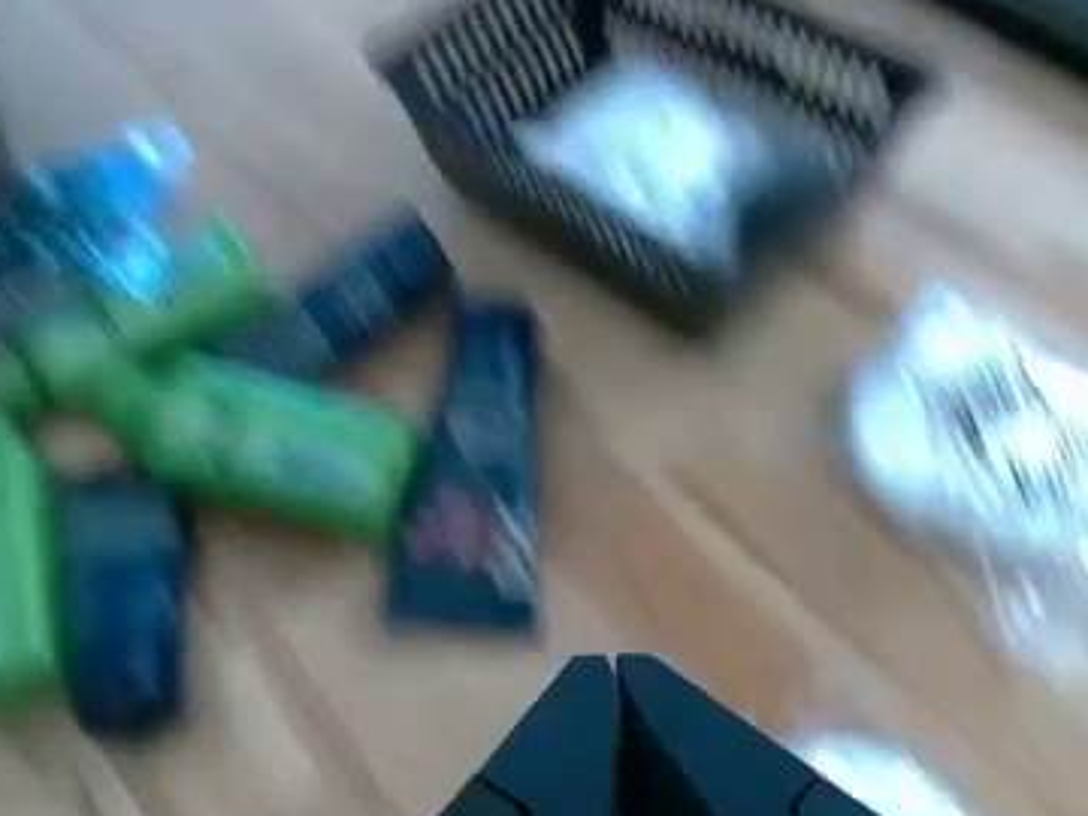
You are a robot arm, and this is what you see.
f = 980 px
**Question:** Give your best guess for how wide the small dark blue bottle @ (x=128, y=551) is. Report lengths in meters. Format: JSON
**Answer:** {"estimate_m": 0.033}

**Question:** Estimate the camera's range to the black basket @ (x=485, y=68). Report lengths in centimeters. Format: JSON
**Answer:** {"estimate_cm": 35.5}

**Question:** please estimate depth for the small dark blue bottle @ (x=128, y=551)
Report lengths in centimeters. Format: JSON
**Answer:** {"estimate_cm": 27.8}

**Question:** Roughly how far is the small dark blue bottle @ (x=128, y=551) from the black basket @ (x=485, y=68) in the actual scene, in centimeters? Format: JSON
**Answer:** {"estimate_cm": 21.3}

